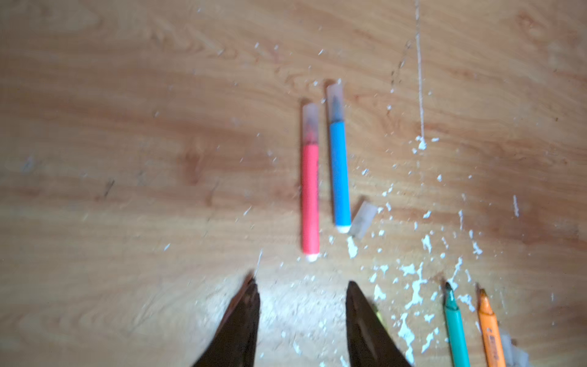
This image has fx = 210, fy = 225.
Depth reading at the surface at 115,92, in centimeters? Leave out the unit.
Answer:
16.1
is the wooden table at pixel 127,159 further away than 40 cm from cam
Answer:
No
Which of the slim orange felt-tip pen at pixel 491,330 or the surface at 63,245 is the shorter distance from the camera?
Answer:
surface at 63,245
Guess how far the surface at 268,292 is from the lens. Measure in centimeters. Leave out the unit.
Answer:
18.6
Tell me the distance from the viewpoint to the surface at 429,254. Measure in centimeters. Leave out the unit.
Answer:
23.7
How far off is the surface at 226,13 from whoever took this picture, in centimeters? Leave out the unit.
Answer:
18.7
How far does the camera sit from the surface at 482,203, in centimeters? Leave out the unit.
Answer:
26.5
